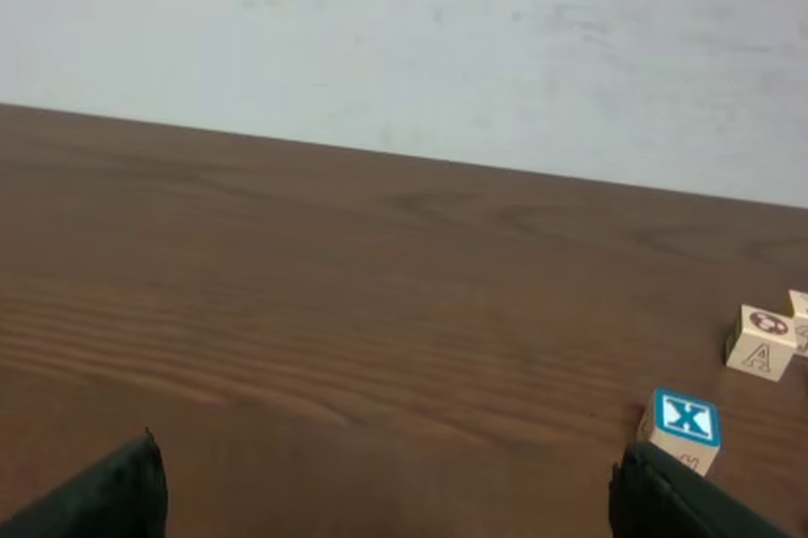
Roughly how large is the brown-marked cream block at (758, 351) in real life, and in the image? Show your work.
Real size ≈ 3.8 cm
Edge pixels: (751, 374), (770, 314)
Size in pixels = √((770 - 751)² + (374 - 314)²) = 63 px
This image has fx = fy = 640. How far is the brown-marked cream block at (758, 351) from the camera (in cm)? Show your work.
Depth = focal length × real size / size in pixels = 640 × 3.8 / 63 = 38.6 cm
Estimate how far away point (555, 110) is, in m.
0.58
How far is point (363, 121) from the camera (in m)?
0.61
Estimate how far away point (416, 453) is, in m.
0.31
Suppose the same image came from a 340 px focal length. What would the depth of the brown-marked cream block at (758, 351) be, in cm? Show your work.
Depth = focal length × real size / size in pixels = 340 × 3.8 / 63 = 20.5 cm
